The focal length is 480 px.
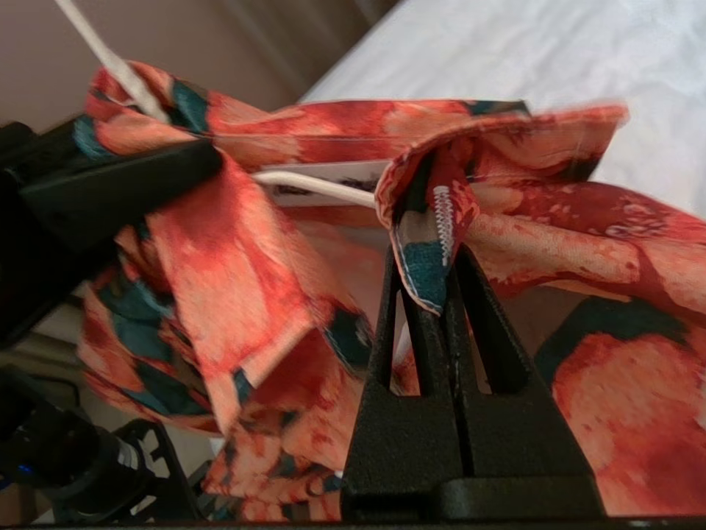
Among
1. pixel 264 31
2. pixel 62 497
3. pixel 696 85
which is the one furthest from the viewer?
pixel 264 31

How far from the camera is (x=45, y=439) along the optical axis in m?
0.50

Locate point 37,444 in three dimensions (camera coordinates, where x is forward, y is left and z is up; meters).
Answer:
(0.498, 0.313, -0.180)

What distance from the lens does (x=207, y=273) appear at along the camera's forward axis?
162 millimetres

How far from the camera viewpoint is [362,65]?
0.77 metres

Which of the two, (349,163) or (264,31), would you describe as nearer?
(349,163)

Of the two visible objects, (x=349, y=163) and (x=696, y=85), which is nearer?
(x=349, y=163)

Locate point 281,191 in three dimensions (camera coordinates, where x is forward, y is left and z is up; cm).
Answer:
(16.4, 2.4, 2.5)

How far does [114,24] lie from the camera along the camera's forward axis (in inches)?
51.52

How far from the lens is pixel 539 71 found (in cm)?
57.4

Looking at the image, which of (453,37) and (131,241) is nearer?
(131,241)

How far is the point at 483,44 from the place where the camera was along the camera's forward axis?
0.65 meters

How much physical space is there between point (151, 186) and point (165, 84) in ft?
0.12

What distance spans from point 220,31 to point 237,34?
0.05 metres

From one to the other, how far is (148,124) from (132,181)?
0.02m

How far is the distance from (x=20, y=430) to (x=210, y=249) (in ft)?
1.46

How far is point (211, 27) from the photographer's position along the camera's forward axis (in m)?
1.42

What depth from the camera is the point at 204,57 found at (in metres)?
1.45

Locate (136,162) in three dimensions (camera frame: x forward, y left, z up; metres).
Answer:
(0.157, 0.068, 0.033)

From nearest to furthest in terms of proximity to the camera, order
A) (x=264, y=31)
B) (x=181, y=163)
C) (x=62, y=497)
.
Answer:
(x=181, y=163)
(x=62, y=497)
(x=264, y=31)

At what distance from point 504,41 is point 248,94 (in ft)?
3.61

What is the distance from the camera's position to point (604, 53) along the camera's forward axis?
535mm

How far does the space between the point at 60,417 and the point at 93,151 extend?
45.7 cm
